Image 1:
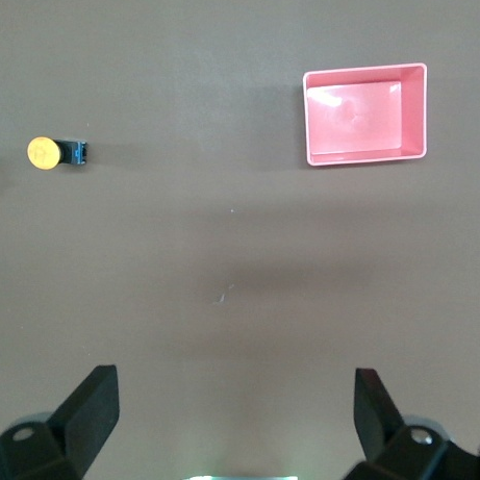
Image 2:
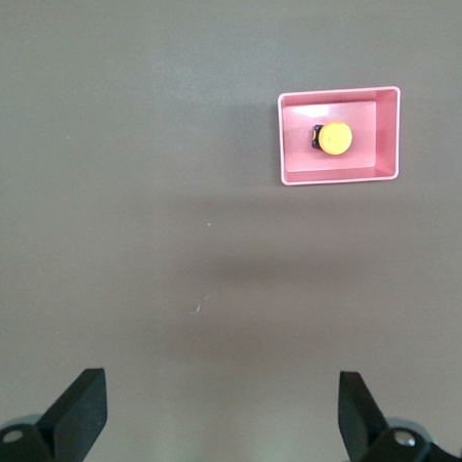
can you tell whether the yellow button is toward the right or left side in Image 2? Right
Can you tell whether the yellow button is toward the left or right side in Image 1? Left
